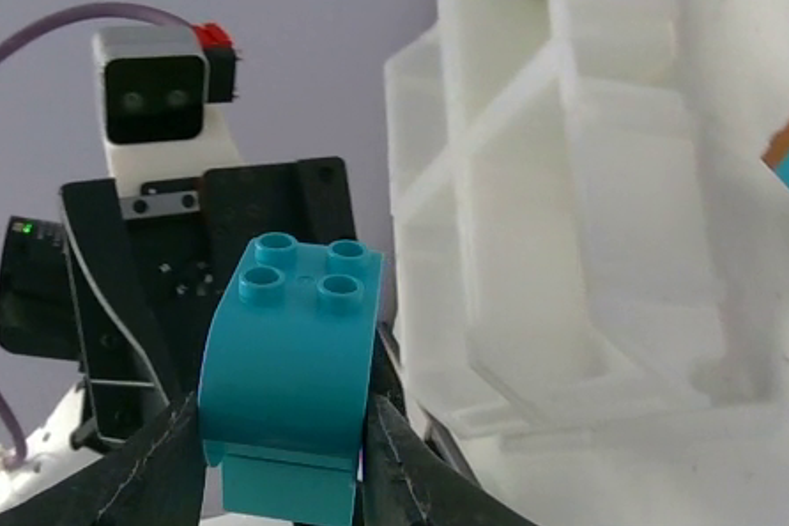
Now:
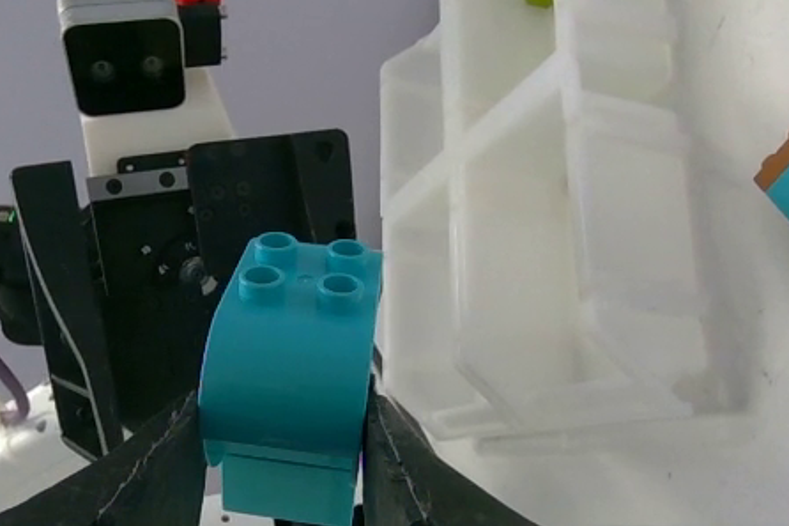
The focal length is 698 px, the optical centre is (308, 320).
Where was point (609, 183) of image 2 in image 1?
[612, 170]
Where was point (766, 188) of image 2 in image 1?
[775, 167]
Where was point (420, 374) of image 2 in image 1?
[437, 374]
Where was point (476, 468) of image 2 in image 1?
[500, 466]
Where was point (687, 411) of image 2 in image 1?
[706, 403]
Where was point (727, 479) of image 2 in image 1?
[753, 471]
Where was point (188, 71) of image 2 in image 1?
moved
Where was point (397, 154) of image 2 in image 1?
[404, 152]
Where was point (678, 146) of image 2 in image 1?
[685, 126]
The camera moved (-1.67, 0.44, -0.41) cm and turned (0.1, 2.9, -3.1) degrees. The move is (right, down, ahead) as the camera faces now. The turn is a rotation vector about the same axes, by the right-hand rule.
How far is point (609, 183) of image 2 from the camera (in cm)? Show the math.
Same point in image 1: (612, 170)
Lens distortion: small
Corrected for the turn = (612, 170) rotated by (-0.1, -2.9, 3.1) degrees = (578, 190)
Shift in x = 578 - 609 = -31 px
Pixels from centre = 578 - 308 = 270 px
Depth = (focal length · move right - pixels from centre · move ahead) / shift = (698 · (-1.67) - 270 · (-0.41)) / (-31) = (-1165.66 - (-110.7)) / (-31) = -1054.96 / (-31) = 34.0 cm
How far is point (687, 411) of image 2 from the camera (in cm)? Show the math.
Same point in image 1: (706, 403)
Lens distortion: small
Corrected for the turn = (706, 403) rotated by (-0.1, -2.9, 3.1) degrees = (656, 422)
Shift in x = 656 - 687 = -31 px
Pixels from centre = 656 - 308 = 348 px
Depth = (focal length · move right - pixels from centre · move ahead) / shift = (698 · (-1.67) - 348 · (-0.41)) / (-31) = (-1165.66 - (-142.68)) / (-31) = -1022.98 / (-31) = 33.0 cm
